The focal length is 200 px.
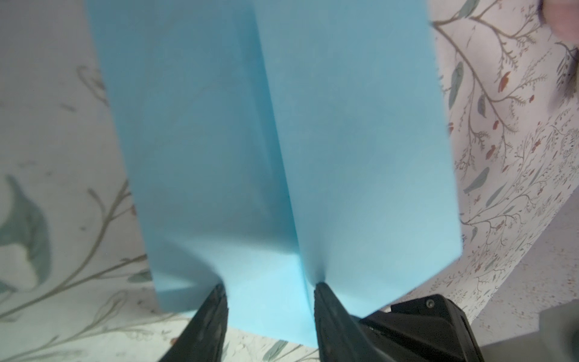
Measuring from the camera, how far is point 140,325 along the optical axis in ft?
0.276

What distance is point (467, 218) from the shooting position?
197 mm

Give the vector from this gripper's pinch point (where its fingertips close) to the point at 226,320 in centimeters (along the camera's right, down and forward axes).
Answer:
(-2.1, 1.2, 0.2)

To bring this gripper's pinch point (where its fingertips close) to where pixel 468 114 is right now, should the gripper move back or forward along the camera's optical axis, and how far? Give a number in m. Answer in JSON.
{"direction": "forward", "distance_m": 0.033}

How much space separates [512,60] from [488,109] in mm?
27

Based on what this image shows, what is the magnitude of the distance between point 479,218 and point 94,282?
31.4cm

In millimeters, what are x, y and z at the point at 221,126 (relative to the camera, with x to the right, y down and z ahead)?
(-17, -17, 68)

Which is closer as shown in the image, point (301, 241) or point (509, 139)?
point (301, 241)

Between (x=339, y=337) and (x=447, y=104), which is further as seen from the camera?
(x=447, y=104)

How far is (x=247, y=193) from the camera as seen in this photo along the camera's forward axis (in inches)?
3.19

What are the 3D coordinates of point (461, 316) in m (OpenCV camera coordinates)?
(0.135, 0.091, 0.143)

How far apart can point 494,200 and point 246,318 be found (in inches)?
10.58

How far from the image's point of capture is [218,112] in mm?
66

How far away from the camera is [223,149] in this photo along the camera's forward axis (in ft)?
0.232

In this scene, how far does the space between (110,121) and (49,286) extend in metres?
0.054

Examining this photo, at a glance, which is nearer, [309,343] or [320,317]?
[320,317]

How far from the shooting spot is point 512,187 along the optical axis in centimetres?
21.7

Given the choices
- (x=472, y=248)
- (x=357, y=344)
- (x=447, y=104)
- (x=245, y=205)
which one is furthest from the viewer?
(x=472, y=248)

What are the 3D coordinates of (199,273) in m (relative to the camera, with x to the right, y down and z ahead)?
(-0.031, 0.037, 0.087)

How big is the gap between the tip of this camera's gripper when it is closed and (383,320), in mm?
80

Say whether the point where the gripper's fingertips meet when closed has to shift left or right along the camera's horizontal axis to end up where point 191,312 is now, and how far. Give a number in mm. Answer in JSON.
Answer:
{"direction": "left", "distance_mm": 36}

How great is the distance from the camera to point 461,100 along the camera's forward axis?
0.390ft

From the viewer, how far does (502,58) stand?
12.0cm

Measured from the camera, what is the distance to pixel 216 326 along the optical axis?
7.6 centimetres

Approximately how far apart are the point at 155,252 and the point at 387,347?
0.129 metres

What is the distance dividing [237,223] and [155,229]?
3.0cm

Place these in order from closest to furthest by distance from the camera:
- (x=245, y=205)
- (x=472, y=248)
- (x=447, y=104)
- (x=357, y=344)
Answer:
1. (x=357, y=344)
2. (x=245, y=205)
3. (x=447, y=104)
4. (x=472, y=248)
